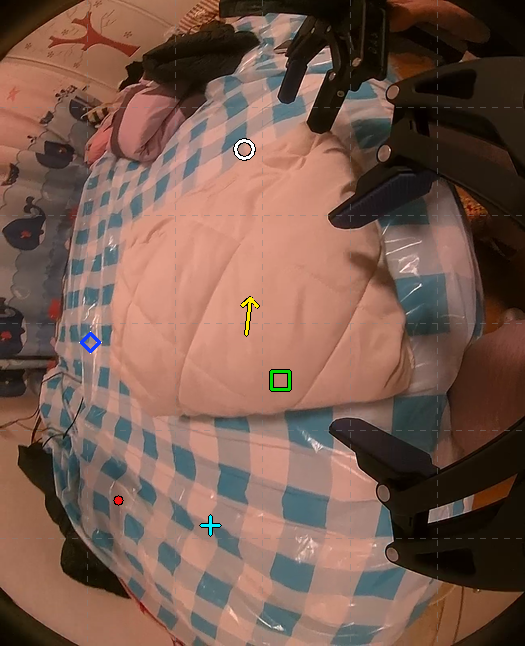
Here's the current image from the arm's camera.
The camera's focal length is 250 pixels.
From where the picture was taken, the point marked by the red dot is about 0.371 meters away.
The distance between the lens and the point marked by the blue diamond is 0.590 meters.
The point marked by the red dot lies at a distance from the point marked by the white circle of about 0.717 meters.
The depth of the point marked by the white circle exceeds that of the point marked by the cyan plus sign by 0.043 meters.
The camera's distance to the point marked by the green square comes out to 0.164 meters.
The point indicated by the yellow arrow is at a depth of 0.163 meters.
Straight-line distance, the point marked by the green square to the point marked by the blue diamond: 0.665 meters.
